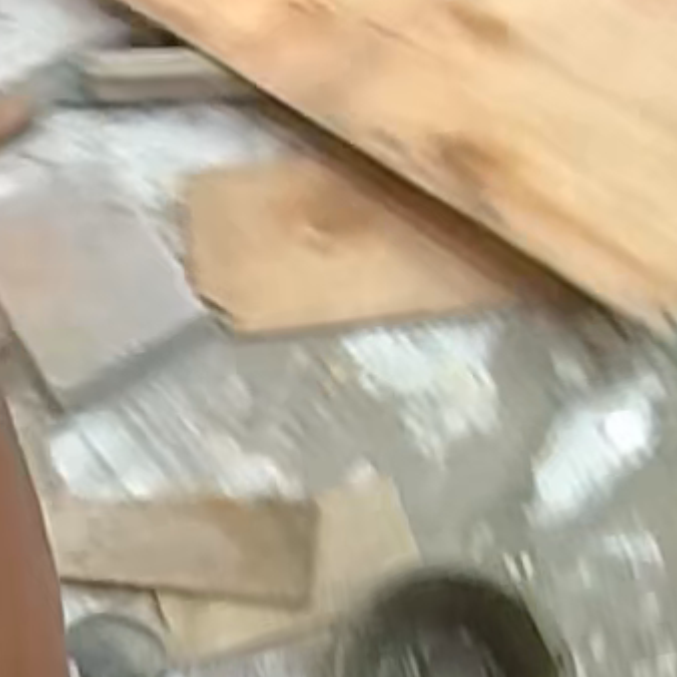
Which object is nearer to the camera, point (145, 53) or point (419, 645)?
point (419, 645)

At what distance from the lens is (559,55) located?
4.784 ft

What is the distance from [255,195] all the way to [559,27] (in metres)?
0.420

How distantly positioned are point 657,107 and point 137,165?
0.622m

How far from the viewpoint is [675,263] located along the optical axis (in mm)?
1373

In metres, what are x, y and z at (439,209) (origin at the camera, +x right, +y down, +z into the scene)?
(0.118, -0.150, 1.411)

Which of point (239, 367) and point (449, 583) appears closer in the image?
point (449, 583)

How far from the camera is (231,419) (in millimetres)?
1359

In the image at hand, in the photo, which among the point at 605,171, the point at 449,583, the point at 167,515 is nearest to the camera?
the point at 449,583

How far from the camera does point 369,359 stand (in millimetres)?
1379

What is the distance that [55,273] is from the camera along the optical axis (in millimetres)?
1333

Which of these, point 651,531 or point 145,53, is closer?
point 651,531

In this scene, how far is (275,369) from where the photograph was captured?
4.515 ft

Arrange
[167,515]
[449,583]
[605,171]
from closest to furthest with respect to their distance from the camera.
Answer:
[449,583] < [167,515] < [605,171]

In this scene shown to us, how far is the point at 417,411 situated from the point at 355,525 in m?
0.165

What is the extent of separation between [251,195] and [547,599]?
1.906ft

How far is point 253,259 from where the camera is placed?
55.92 inches

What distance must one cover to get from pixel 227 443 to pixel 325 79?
457 mm

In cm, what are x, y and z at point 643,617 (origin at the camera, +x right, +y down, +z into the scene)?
(32.0, 29.3, 125.6)

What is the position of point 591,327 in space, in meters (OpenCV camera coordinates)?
(0.290, -0.012, 1.381)

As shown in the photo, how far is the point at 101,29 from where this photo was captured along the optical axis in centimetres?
151.6

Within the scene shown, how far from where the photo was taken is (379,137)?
1426 millimetres

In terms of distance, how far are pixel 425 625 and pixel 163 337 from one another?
41.7 cm
